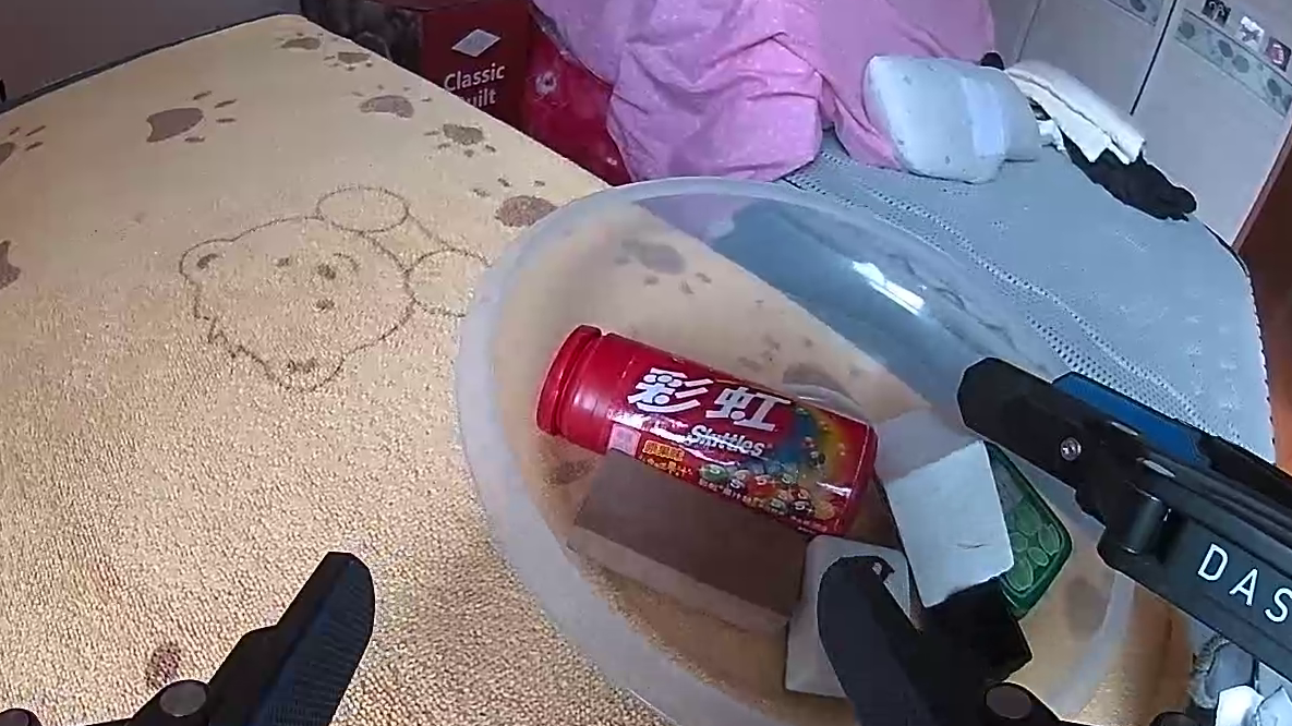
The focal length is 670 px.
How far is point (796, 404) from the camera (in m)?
0.174
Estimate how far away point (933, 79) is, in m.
1.069
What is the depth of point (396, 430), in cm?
19.0
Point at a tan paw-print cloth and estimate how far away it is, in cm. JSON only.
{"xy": [55, 406], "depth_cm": 16.7}
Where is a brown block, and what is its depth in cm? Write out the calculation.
Position in the image: (709, 554)
Opposite edges: (670, 597), (713, 496)
Apparent size = sqrt((713 - 670)**2 + (597 - 496)**2) = 110 px
Real size ~ 2.9 cm
Depth = focal length * real size / apparent size = 670 * 2.9 / 110 = 17.7 cm
